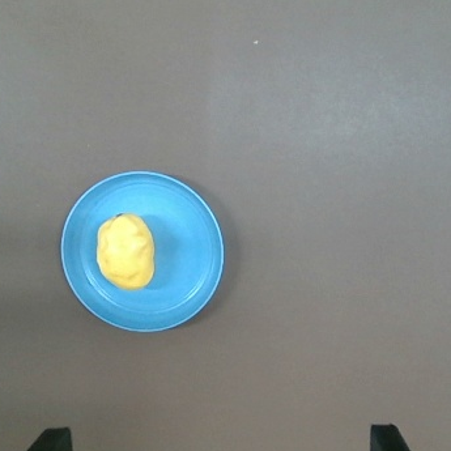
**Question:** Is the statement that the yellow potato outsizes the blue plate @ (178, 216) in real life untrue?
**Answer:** Yes.

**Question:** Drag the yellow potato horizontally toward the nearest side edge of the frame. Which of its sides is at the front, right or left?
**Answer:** Left.

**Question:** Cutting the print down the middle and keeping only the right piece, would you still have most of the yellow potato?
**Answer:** No.

